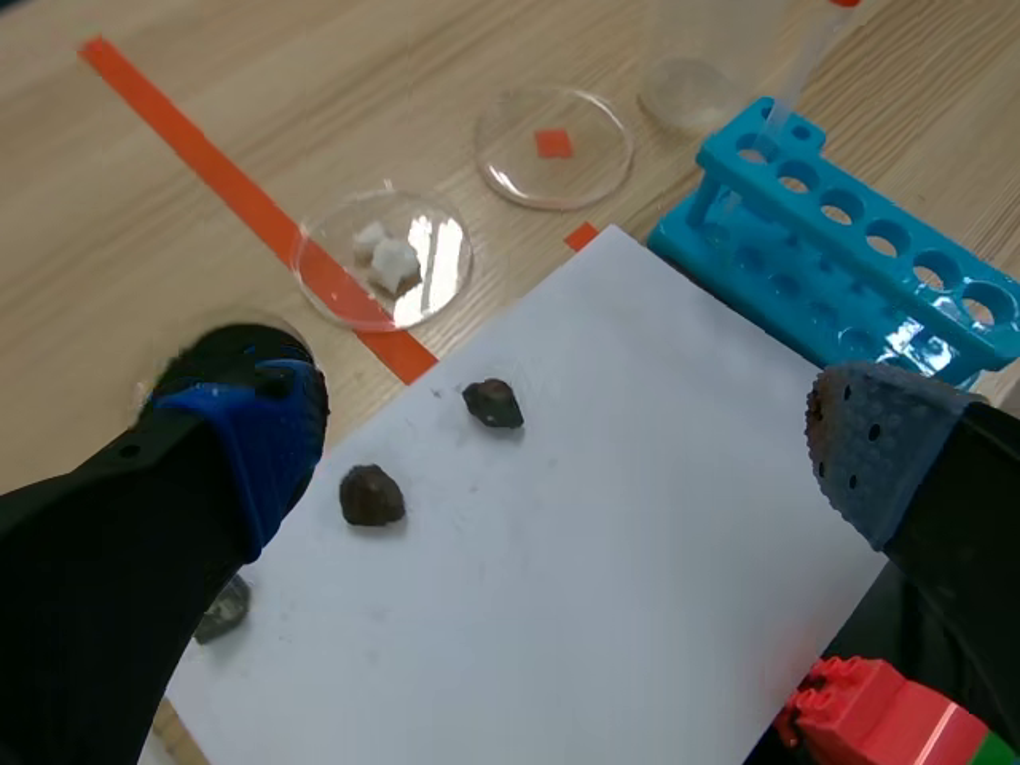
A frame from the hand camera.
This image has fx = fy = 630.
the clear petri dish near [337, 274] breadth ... 90 millimetres
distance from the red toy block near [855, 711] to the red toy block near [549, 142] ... 312 millimetres
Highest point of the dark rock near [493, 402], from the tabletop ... 21 millimetres
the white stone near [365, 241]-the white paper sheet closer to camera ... The white paper sheet
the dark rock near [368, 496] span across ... 24 millimetres
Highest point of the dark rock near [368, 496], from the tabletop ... 20 millimetres
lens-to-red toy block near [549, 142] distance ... 364 millimetres
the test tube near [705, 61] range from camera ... 335 millimetres
